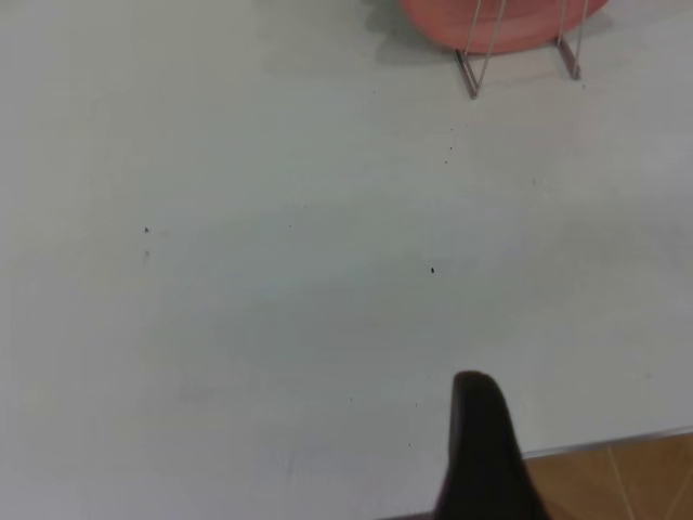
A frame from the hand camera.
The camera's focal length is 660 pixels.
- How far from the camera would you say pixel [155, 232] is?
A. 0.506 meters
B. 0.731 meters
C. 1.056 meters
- A. 0.506 meters
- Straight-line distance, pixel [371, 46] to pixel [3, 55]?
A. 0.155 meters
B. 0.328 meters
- B. 0.328 meters
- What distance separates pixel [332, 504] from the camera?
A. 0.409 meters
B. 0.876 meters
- A. 0.409 meters
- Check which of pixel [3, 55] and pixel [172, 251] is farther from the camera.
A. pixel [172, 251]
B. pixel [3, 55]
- B. pixel [3, 55]
